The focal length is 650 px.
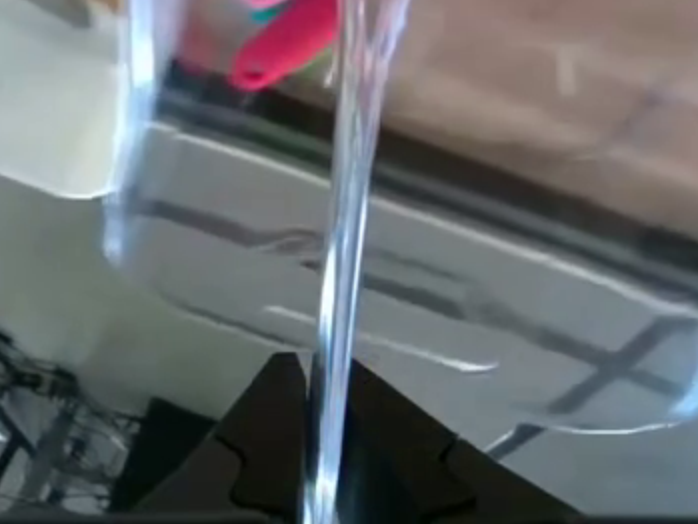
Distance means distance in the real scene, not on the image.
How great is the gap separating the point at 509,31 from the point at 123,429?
108.99 inches

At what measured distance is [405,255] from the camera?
31.0 centimetres

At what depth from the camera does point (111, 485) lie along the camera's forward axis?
2.517 meters

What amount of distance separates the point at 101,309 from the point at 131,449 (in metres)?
0.634

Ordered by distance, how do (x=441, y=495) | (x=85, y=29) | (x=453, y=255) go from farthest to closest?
(x=453, y=255) > (x=85, y=29) > (x=441, y=495)

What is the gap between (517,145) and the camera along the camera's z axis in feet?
0.863

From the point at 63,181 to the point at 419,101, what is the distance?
0.442 ft

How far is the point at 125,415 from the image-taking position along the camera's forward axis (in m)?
2.713

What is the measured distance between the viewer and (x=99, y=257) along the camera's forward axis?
74.22 inches

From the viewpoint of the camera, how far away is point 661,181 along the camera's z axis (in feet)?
0.871

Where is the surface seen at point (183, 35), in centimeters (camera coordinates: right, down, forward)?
(-6.3, -8.6, 24.0)

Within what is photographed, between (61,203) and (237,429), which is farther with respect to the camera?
(61,203)

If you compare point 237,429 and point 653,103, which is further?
point 653,103

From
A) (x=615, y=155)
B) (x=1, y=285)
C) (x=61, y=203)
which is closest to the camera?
(x=615, y=155)

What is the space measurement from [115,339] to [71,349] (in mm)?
257

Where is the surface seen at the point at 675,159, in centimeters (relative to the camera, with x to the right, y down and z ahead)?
(11.8, -3.8, 25.7)

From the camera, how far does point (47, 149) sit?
0.211 metres

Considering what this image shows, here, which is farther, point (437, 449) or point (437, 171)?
point (437, 171)

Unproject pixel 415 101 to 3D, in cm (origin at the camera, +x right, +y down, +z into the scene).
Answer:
(2.4, -6.1, 25.4)

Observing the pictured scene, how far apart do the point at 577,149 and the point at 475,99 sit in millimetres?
44

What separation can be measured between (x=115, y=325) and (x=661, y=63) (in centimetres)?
216.1

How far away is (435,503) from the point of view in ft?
0.204

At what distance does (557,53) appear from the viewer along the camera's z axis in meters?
0.232
